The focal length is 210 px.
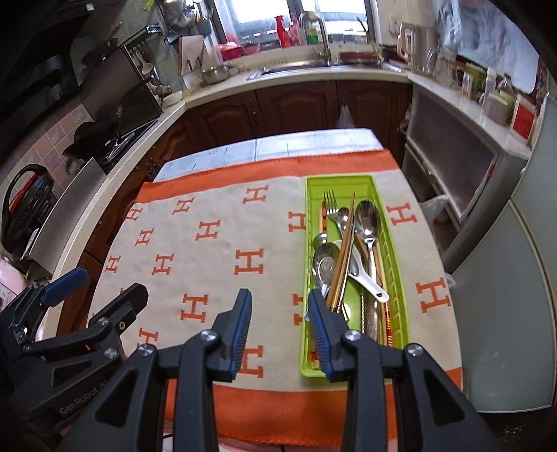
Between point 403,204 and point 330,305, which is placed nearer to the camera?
point 330,305

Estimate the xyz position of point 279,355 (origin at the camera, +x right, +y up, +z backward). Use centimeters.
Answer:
(0.1, -14.2, -23.2)

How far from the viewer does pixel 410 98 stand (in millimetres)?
697

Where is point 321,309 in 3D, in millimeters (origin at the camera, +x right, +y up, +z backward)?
(21, -35, -99)

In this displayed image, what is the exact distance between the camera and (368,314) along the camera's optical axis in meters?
0.234

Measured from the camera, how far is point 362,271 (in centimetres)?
26.3

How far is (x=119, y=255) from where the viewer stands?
390mm

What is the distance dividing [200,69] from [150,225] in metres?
1.131

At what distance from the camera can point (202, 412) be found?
0.140 ft

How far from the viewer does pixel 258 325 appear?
0.855 feet

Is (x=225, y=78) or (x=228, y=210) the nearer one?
(x=228, y=210)

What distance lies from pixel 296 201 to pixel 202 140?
2.842 ft

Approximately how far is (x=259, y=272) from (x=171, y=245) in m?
0.193

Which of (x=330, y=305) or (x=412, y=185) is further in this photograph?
(x=412, y=185)

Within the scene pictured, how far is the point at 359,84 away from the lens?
27.91 inches

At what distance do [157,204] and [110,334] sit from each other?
1.508 ft

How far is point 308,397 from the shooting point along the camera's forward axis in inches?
7.63

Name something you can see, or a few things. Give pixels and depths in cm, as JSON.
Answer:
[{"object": "largest", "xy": [367, 217], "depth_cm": 28.6}, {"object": "green tray", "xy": [400, 296], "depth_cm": 20.7}]
